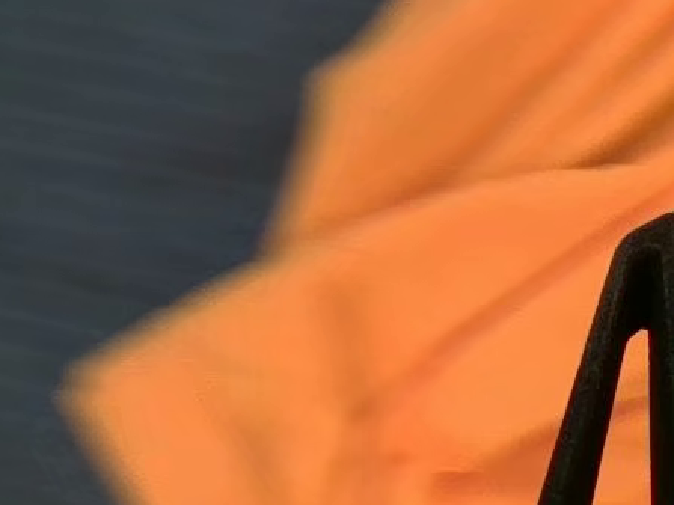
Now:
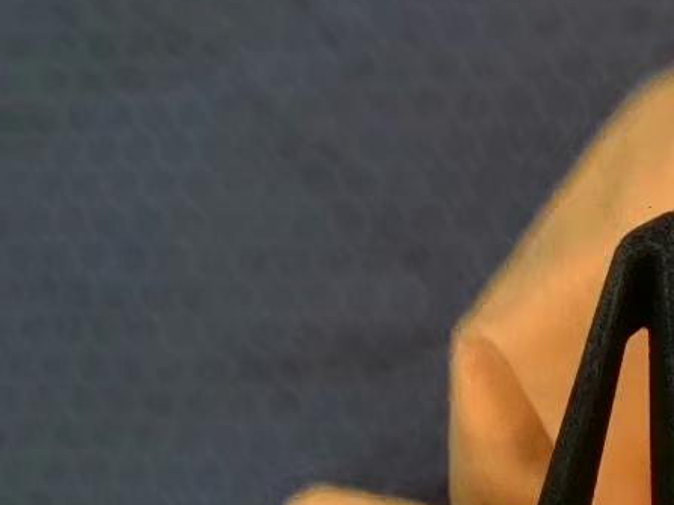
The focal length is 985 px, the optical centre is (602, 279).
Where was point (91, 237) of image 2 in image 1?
out of view
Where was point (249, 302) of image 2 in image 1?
[263, 82]
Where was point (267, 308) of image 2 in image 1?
[280, 91]
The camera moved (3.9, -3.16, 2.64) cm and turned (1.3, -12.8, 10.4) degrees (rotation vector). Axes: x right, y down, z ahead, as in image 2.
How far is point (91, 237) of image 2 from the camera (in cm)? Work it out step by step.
Match in image 1: out of view, so can't triangulate
Depth ≈ 19.5 cm
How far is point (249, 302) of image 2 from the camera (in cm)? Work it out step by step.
Match in image 1: (263, 82)
Lens distortion: small
Without the rotation = (263, 82) rotated by (-1.3, 12.8, -10.4) degrees = (469, 156)
Parallax in x = 469 − 249 = 220 px
Pixels from centre = 469 − 602 = -133 px
Depth = (focal length × move right − pixels from centre × move ahead) ÷ parallax = (985 × 3.9 − (-133) × 2.64) ÷ 220 = (3841.5 − (-351.12)) ÷ 220 = 4192.62 ÷ 220 = 19.1 cm
